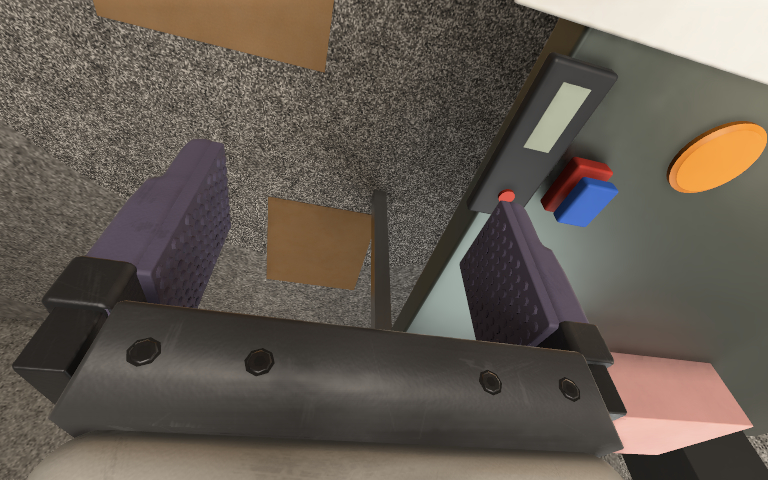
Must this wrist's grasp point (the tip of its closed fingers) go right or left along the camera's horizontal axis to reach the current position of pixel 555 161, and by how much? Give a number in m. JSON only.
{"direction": "right", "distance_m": 0.170}

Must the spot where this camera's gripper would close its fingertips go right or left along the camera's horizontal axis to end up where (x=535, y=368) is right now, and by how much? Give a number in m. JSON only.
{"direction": "right", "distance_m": 0.040}

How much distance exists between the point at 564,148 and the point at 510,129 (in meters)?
0.056

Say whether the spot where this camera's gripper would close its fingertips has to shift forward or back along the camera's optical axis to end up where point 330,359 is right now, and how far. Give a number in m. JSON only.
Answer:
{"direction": "back", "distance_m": 0.068}

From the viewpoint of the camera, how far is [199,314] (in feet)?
0.203

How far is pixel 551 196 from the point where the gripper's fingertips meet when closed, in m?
0.297

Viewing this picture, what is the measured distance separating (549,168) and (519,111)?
0.228ft

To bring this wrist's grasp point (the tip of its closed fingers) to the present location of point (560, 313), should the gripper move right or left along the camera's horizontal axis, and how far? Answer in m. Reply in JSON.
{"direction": "right", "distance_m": 0.056}

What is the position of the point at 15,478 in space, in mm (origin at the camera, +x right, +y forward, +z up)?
(-1666, 1570, -1078)

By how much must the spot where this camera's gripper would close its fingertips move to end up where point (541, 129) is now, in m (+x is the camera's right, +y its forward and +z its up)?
(0.146, 0.172, 0.086)

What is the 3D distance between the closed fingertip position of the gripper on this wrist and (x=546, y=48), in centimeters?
28.3

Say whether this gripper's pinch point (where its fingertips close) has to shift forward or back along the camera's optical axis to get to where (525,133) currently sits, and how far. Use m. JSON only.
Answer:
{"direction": "forward", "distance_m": 0.175}

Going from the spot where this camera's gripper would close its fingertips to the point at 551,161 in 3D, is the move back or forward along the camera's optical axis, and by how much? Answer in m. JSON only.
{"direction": "forward", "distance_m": 0.197}

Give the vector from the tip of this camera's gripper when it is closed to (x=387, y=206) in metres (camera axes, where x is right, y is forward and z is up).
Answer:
(0.023, 1.299, 0.128)

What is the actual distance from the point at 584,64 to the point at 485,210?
154 millimetres

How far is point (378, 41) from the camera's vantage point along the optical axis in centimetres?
98.1

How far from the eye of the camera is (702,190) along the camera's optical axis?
1.209ft

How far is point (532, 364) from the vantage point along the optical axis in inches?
2.86

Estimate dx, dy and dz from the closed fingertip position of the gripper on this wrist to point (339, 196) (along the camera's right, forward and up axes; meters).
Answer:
(-0.169, 1.256, 0.164)

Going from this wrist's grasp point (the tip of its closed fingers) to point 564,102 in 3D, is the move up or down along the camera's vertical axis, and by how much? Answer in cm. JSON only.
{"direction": "up", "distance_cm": 10.3}
